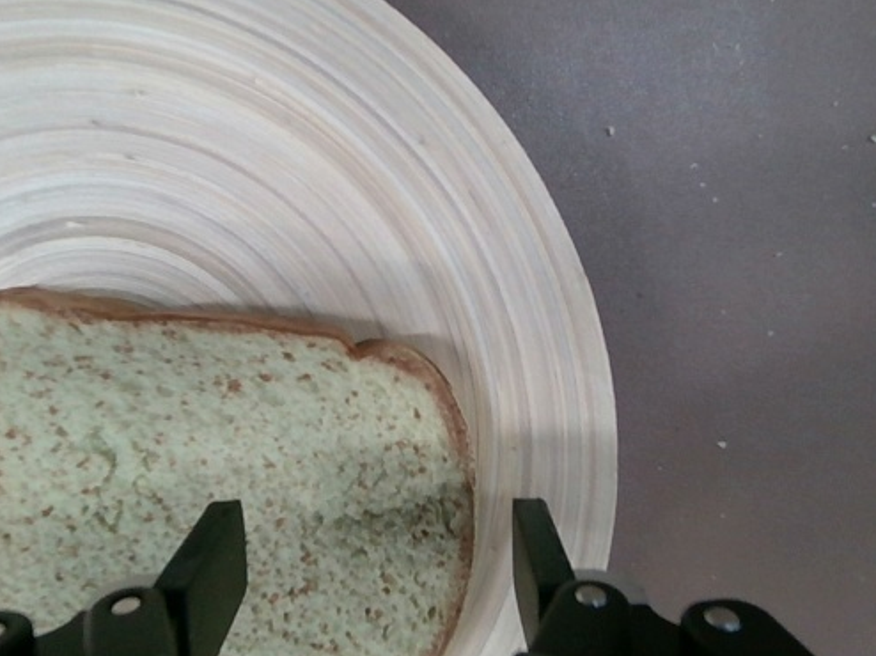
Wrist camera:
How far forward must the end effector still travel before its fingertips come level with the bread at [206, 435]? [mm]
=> 20 mm
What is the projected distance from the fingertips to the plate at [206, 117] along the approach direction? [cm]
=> 2.7 cm
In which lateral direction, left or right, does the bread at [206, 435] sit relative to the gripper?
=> left
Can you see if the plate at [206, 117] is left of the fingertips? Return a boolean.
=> true
